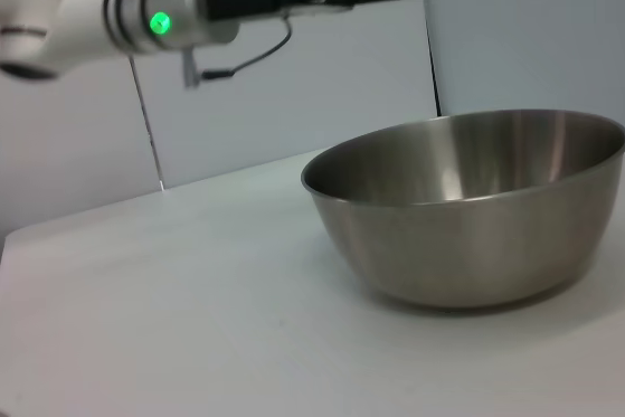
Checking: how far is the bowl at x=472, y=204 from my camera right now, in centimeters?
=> The camera is 38.9 centimeters from the bowl at x=472, y=204.
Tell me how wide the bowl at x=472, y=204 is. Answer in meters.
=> Maybe 0.189 meters.
